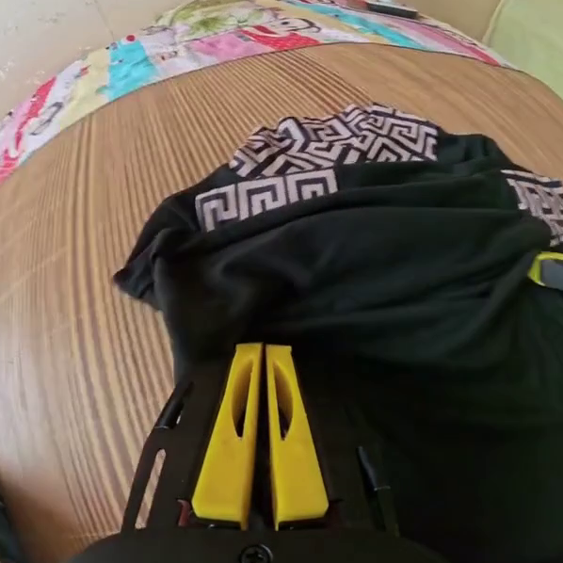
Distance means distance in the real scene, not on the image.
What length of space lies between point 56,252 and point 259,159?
230mm

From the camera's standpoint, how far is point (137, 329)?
185mm

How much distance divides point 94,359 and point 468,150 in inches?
16.81

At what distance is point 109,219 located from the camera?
0.794 feet

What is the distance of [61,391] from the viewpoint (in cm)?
16.0

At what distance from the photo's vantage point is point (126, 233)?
232 millimetres

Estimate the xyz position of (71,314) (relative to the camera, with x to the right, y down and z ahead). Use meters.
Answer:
(-0.187, 0.019, 0.193)

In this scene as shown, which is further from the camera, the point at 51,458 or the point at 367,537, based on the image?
the point at 51,458

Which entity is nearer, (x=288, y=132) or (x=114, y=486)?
(x=114, y=486)

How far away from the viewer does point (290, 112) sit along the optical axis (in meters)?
0.319

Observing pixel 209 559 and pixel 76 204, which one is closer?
pixel 209 559

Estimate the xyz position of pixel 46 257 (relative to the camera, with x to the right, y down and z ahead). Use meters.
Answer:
(-0.252, -0.044, 0.226)

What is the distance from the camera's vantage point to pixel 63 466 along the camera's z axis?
12.9cm

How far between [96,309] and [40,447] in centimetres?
13.2

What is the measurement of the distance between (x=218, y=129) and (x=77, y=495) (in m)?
0.402

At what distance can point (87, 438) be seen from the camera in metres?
0.143

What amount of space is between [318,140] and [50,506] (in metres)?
0.421

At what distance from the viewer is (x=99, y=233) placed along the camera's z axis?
0.770 ft

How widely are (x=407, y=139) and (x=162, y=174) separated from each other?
10.39 inches

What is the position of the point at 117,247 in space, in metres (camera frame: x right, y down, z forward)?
(-0.151, -0.040, 0.224)

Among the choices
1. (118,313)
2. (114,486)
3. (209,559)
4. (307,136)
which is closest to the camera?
(209,559)

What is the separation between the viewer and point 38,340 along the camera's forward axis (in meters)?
0.181

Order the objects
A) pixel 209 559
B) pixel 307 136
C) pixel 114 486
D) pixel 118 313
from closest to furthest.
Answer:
1. pixel 209 559
2. pixel 114 486
3. pixel 118 313
4. pixel 307 136
